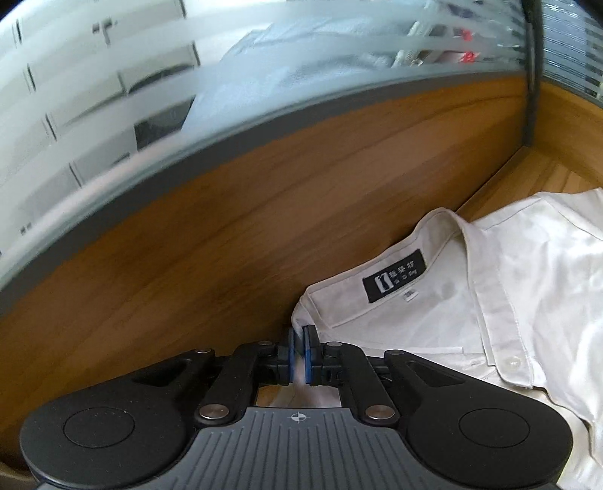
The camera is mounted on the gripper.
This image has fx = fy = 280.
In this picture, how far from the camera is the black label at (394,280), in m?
It's about 0.19 metres away.
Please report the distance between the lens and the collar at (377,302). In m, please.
Maybe 0.18 metres.
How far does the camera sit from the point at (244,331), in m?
Around 0.15 metres.
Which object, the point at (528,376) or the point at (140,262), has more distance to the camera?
The point at (528,376) is further away.
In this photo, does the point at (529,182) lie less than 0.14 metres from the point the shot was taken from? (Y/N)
N
